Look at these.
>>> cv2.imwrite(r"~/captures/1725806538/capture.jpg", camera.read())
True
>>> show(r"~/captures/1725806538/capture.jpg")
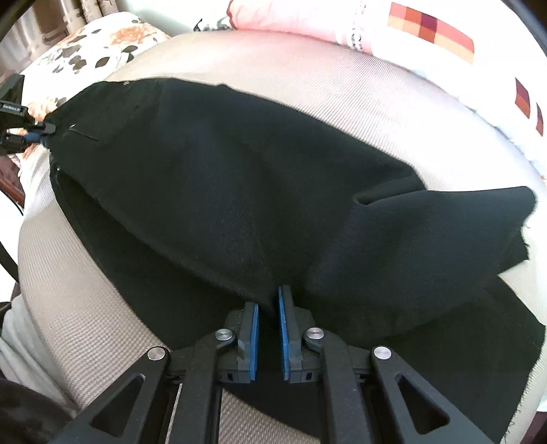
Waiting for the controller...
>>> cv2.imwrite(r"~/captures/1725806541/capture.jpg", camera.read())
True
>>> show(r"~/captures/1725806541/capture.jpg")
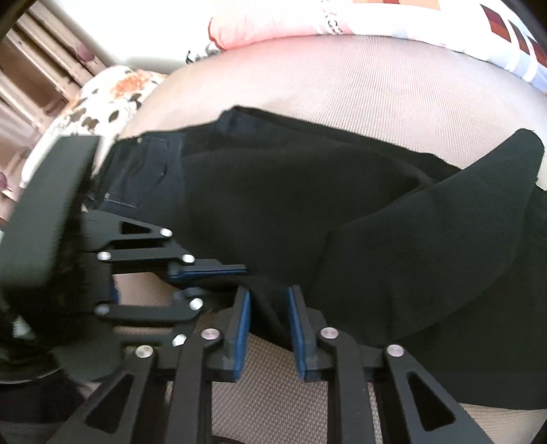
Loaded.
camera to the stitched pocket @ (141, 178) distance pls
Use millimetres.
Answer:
272 mm
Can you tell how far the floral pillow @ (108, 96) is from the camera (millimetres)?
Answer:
502 mm
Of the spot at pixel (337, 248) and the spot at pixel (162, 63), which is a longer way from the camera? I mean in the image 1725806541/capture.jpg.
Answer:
the spot at pixel (162, 63)
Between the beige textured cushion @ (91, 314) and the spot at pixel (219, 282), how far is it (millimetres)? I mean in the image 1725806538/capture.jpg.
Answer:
131 mm
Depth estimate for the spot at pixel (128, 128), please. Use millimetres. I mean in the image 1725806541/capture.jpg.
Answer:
498 mm
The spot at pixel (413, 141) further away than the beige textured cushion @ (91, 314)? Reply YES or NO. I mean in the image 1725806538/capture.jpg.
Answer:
YES
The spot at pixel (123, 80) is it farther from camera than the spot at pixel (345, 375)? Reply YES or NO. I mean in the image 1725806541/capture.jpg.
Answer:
YES
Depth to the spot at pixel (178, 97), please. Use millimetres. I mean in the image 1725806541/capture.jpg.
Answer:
429 mm
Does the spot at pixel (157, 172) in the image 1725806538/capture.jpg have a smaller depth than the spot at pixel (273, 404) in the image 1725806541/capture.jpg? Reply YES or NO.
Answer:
NO
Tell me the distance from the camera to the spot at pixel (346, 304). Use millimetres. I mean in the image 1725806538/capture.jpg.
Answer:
115 mm
